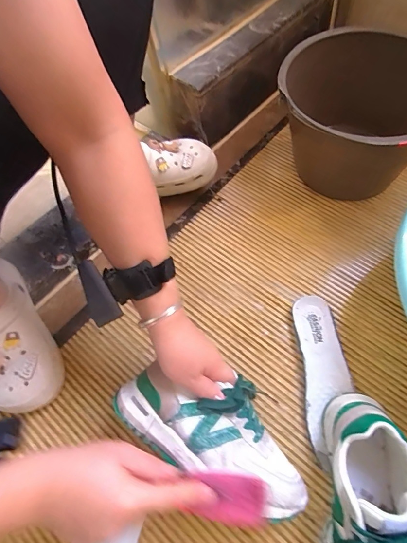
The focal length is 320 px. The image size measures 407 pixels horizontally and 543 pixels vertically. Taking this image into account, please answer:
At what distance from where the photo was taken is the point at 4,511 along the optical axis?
11.21 inches

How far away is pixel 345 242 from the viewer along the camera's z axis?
0.546 meters

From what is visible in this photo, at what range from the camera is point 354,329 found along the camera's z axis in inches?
18.62

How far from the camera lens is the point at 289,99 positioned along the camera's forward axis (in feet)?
1.492

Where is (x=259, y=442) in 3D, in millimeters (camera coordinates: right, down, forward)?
(66, 192, 363)

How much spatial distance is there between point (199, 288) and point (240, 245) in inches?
4.42

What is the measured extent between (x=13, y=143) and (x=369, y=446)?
0.599 m

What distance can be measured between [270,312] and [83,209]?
12.18 inches

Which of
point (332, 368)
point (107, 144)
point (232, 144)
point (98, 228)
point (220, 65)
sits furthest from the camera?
point (232, 144)

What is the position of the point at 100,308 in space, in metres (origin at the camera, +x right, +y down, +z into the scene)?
(-0.105, 0.039, 0.362)

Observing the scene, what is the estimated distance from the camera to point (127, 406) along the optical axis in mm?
402

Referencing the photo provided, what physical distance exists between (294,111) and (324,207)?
0.628ft

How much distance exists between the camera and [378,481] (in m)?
0.357

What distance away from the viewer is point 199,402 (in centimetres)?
38.0

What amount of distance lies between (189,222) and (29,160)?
0.260 metres

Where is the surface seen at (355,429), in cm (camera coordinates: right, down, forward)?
(16.5, 17.0, 33.4)

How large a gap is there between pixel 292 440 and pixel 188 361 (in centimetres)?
19.1

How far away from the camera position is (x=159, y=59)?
568 mm

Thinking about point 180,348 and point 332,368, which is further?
point 332,368

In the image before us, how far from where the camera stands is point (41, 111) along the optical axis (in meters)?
0.277

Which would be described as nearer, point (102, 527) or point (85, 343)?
point (102, 527)

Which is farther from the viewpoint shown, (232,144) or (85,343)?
(232,144)

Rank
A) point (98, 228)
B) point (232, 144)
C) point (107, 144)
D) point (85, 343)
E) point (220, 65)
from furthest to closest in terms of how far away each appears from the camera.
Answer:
point (232, 144) → point (220, 65) → point (85, 343) → point (98, 228) → point (107, 144)
